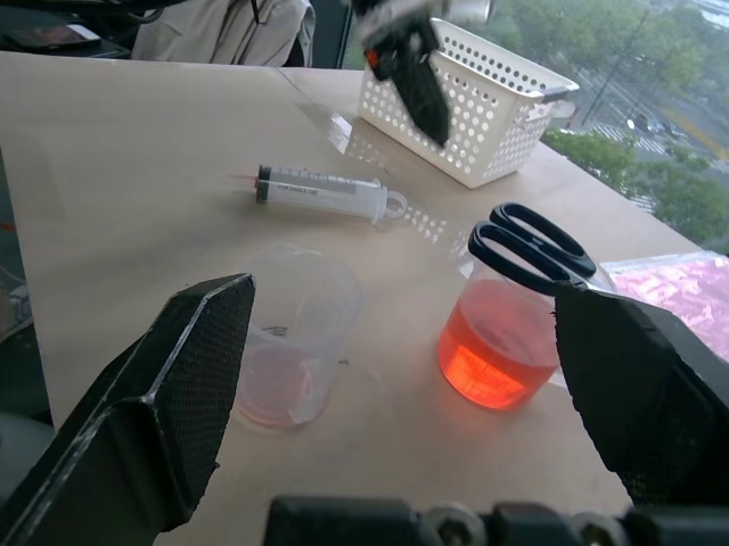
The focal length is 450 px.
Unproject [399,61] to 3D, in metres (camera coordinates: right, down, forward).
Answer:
(0.029, -0.147, 0.311)

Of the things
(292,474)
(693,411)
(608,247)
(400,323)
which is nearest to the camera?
(693,411)

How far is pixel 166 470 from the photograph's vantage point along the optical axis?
0.208 ft

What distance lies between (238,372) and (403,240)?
1.172ft

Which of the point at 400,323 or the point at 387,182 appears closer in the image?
the point at 400,323

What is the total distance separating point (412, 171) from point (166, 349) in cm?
52.2

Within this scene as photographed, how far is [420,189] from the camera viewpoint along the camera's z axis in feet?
1.730

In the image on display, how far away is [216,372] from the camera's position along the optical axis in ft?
0.260

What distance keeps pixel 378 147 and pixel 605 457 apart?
0.543 m

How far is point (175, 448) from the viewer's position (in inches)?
2.52

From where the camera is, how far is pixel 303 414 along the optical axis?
260mm

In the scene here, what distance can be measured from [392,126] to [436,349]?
359mm

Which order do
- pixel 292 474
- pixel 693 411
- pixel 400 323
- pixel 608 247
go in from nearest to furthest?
pixel 693 411 < pixel 292 474 < pixel 400 323 < pixel 608 247

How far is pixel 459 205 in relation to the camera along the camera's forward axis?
20.32 inches

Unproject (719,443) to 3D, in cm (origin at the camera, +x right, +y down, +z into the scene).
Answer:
(4.8, 2.3, 5.9)

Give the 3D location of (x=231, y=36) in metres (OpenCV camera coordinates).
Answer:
(-0.285, -0.535, 1.009)

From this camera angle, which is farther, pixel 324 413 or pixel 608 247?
pixel 608 247

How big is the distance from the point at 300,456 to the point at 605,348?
0.693ft

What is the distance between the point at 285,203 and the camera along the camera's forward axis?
0.413 m

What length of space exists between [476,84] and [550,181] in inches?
8.19

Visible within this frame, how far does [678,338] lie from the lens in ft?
0.229

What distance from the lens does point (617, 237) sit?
538 mm

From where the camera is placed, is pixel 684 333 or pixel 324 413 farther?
pixel 324 413
